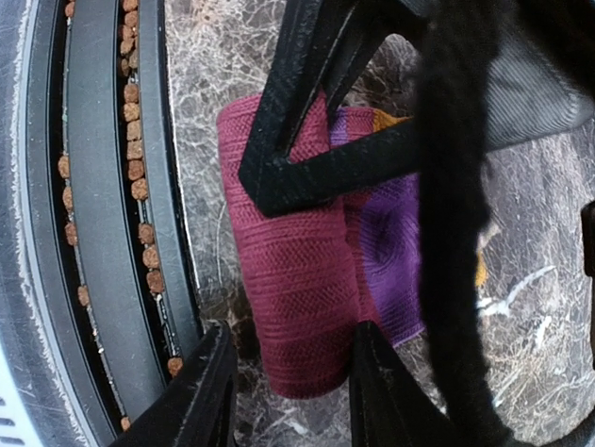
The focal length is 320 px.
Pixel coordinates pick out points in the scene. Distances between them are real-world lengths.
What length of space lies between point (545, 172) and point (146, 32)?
20.2cm

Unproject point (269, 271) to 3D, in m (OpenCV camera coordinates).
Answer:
(-0.007, 0.012, 0.083)

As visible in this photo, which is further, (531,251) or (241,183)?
(531,251)

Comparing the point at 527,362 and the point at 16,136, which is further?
the point at 527,362

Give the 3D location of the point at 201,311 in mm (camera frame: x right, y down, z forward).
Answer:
(-33, 31, 106)

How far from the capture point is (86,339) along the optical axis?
0.323ft

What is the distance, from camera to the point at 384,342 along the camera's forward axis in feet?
0.215

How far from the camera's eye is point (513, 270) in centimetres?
13.4

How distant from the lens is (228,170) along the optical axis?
0.284ft

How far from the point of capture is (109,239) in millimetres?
99

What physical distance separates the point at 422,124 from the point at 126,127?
0.333 ft

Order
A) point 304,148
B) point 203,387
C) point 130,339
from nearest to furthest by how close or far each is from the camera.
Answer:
point 203,387 < point 304,148 < point 130,339

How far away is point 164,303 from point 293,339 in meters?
0.052

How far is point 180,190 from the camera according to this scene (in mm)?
104

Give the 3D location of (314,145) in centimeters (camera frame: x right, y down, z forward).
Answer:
(0.4, -1.9, 7.9)

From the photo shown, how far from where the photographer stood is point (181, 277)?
0.104 m

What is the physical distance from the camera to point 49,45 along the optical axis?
0.090 metres

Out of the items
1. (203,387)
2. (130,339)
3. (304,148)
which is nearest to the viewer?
(203,387)

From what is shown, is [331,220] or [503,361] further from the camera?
[503,361]

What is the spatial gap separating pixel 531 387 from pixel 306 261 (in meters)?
0.174

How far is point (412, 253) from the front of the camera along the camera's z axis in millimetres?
111

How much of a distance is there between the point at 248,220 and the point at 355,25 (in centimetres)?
5.9

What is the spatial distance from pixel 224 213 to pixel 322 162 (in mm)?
49
